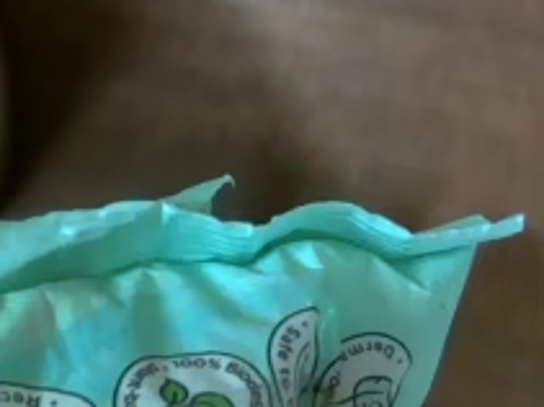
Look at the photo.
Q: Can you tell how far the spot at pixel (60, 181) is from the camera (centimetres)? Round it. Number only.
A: 14
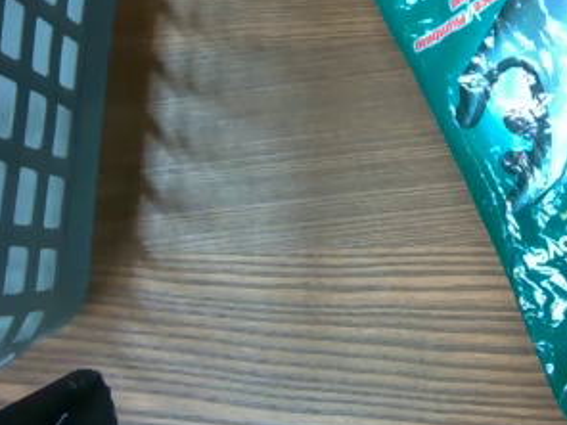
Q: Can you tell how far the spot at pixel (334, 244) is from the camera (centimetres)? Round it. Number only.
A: 34
